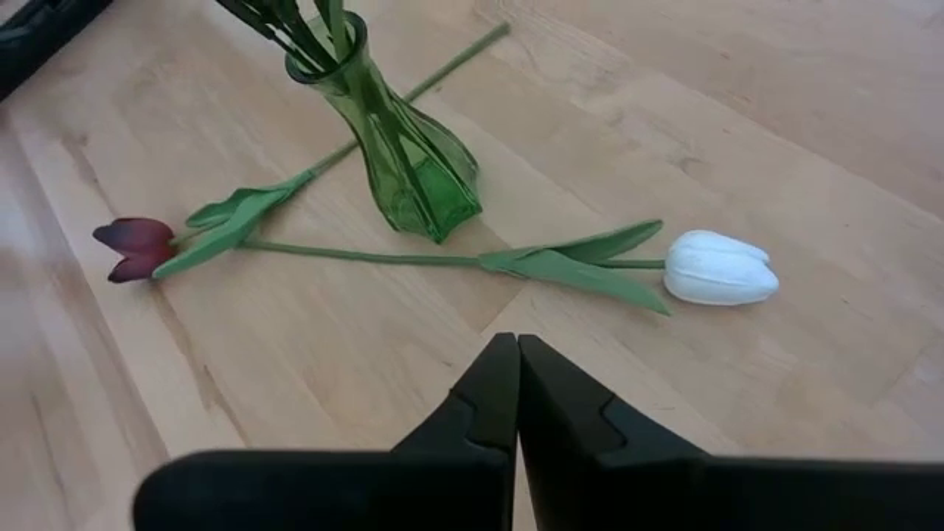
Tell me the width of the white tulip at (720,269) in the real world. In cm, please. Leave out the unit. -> 3.2
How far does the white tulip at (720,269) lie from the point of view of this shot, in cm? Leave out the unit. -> 21.1
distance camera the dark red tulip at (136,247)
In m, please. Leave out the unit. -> 0.322
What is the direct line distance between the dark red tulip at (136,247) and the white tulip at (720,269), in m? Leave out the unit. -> 0.359
